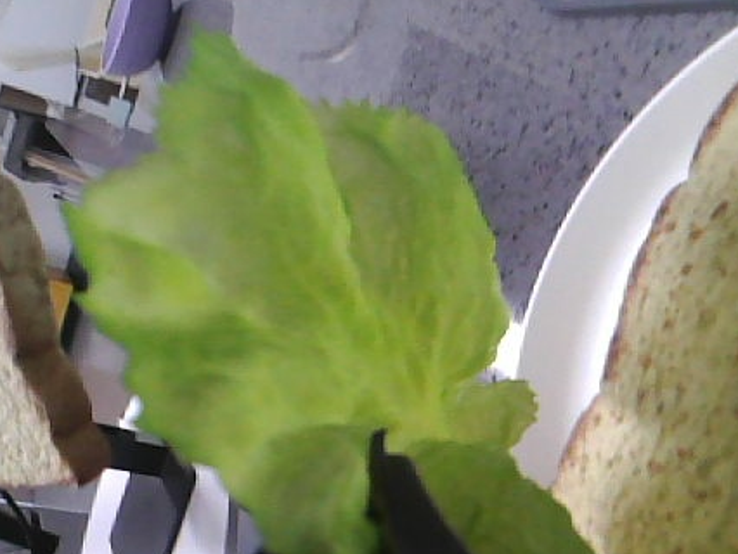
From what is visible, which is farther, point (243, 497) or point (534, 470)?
point (534, 470)

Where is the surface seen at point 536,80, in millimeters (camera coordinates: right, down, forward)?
(63, -74, 328)

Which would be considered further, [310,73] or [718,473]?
[310,73]

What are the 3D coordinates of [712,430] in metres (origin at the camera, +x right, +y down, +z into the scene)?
(0.075, 0.034, 0.190)

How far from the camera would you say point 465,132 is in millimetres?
362

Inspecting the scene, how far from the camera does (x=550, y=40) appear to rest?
0.327 meters

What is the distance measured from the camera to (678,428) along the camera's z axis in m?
0.199

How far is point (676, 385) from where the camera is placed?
0.666 feet

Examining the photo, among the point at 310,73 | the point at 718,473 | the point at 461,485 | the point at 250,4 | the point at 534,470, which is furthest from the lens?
the point at 250,4

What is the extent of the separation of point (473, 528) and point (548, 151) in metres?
0.208

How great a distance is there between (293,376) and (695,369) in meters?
0.122

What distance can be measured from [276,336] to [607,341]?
161 mm

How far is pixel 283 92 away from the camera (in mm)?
121

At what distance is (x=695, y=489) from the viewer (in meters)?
0.190

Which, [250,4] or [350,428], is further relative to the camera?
[250,4]

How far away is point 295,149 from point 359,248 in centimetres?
1.7

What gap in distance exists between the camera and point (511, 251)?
0.312 meters

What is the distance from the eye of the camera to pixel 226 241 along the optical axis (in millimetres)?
110

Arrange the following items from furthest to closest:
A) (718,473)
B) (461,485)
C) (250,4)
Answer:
1. (250,4)
2. (718,473)
3. (461,485)

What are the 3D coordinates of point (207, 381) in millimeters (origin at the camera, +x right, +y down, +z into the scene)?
(-21, 13, 107)

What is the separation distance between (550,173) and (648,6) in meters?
0.062

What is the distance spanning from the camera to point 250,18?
0.691 metres

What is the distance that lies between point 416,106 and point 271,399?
312 mm
